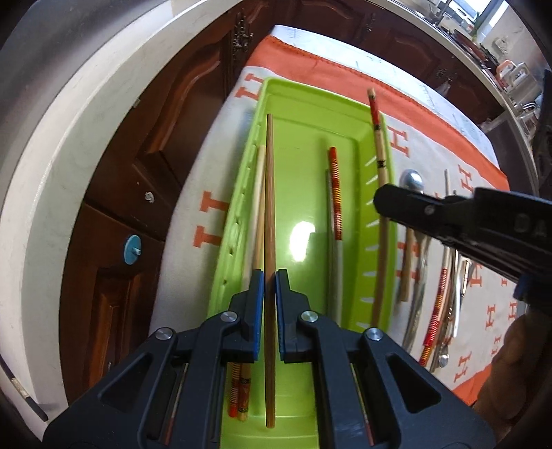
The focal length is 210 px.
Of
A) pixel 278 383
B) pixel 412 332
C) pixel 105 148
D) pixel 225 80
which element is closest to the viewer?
pixel 105 148

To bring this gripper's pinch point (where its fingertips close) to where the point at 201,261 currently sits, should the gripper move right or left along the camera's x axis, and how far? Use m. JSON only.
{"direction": "left", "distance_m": 0.052}

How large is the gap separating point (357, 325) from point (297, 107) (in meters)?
0.20

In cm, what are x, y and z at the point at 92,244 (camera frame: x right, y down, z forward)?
(-15.7, 2.4, 13.8)

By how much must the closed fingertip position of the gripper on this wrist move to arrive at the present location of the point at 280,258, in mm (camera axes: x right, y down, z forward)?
(8, -3, 33)

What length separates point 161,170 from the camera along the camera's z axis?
9.84 inches

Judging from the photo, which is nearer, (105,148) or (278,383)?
(105,148)

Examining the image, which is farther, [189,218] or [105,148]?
[189,218]

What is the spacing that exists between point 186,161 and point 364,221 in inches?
11.02

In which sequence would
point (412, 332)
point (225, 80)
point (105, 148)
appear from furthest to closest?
1. point (225, 80)
2. point (412, 332)
3. point (105, 148)

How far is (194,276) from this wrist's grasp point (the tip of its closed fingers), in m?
0.06

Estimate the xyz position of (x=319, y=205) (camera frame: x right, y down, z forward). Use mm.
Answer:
(42, -11, 180)

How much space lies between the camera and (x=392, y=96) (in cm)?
25.1

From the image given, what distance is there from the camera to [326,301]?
0.522 feet

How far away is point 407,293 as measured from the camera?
0.17 metres

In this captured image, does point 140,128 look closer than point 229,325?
No

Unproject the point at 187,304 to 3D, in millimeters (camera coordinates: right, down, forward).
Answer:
(-63, 66, 143)

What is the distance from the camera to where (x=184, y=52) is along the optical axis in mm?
173

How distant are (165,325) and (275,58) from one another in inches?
12.39

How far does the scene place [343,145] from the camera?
20.2 cm

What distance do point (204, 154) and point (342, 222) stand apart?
134 millimetres

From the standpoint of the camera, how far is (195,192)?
0.17 meters

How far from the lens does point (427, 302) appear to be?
17.3 centimetres

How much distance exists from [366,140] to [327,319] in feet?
0.59

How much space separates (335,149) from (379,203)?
0.10 metres

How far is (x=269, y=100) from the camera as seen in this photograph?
178 millimetres

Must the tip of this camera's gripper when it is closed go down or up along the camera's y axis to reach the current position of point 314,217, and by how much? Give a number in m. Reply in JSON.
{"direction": "up", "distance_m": 0.035}
